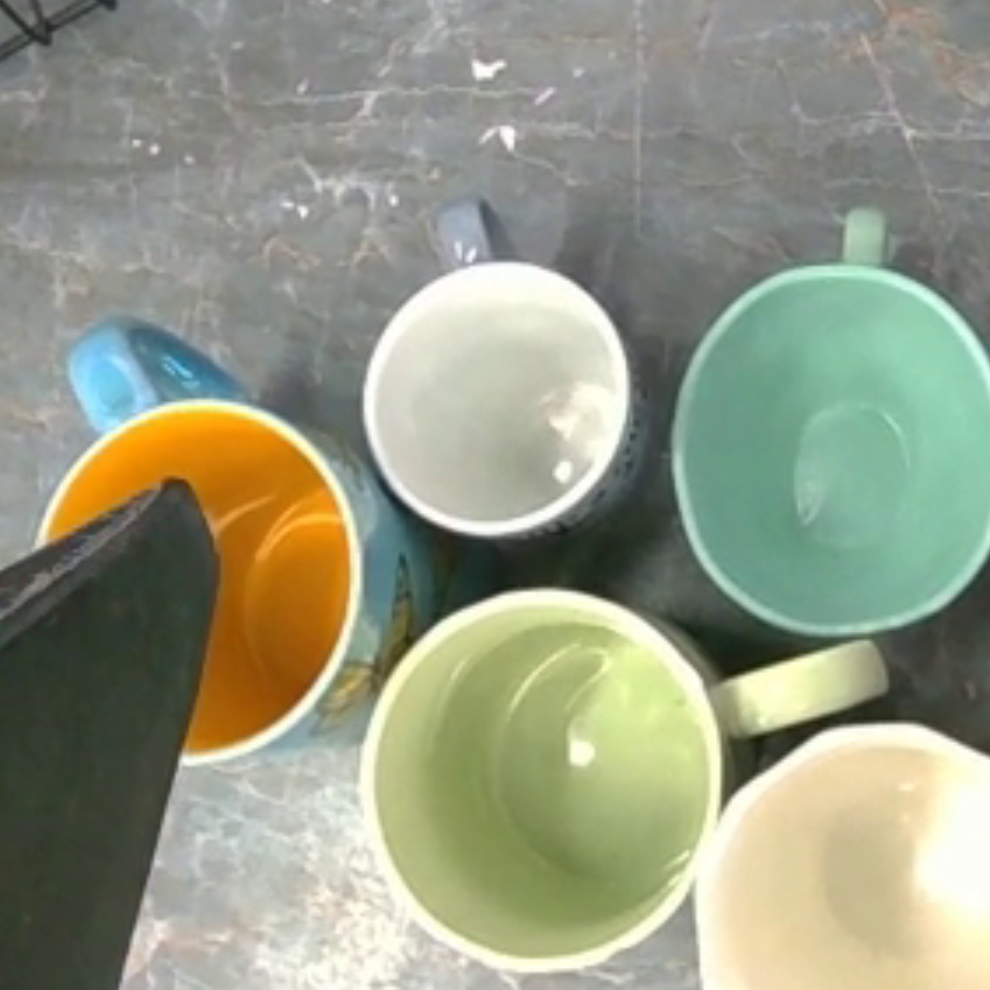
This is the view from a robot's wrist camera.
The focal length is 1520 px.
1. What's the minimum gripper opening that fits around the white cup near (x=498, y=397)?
7.4 cm
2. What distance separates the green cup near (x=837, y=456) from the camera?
44.0 cm
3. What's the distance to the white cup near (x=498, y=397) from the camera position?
41.0 cm
